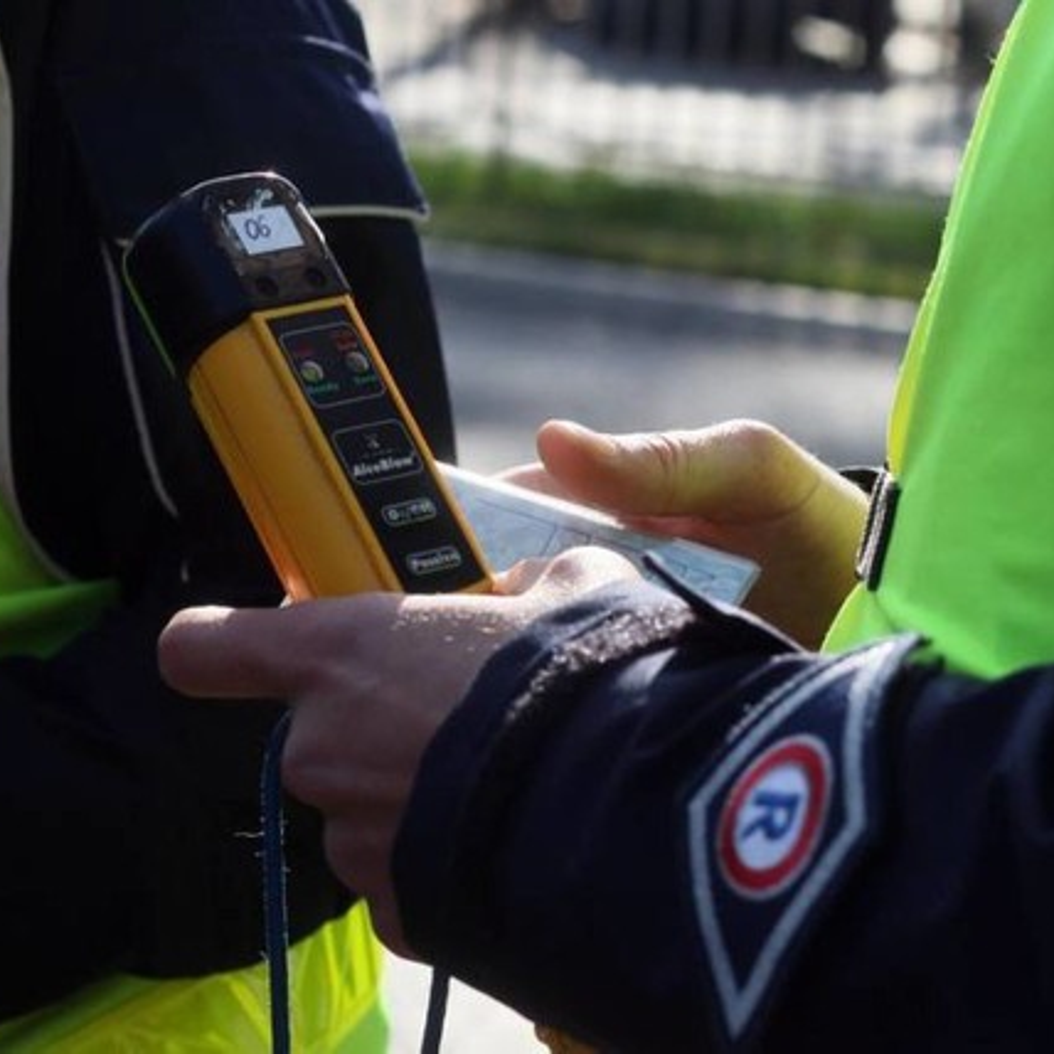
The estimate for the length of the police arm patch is 10 centimeters.
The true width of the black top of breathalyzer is 6 centimeters.
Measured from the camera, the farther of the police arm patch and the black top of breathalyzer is the black top of breathalyzer.
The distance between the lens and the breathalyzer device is 126 centimeters.
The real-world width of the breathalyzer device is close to 5 centimeters.
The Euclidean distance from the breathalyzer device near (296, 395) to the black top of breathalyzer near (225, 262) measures 5 centimeters.
